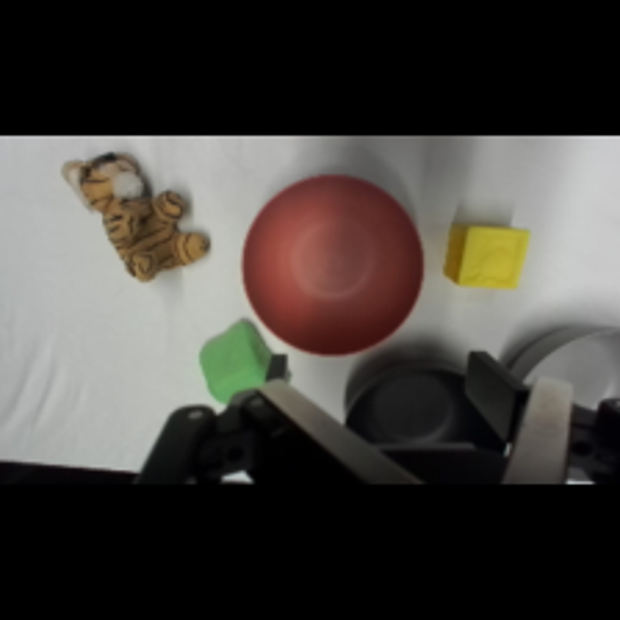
Operator: Let me know the depth of the tiger at (137,214). Measure in m. Reply in plain English.
Robot: Measured from the camera, the tiger at (137,214) is 0.312 m away.
Operator: Of the cube at (488,256) and the bowl at (333,264), which lies nearer to the camera? Reply in plain English.
Robot: Between the cube at (488,256) and the bowl at (333,264), the one closer to the camera is the cube.
Operator: Tell me which of point (377,319) and point (98,372) is more distant from the lens. Reply in plain English.
Robot: Between point (377,319) and point (98,372), the object deeper in the scene is point (98,372).
Operator: Camera-wise, point (278,186) or the table at (84,361), which is closer? Reply in plain English.
Robot: In the comparison between point (278,186) and the table at (84,361), the closer to the camera is point (278,186).
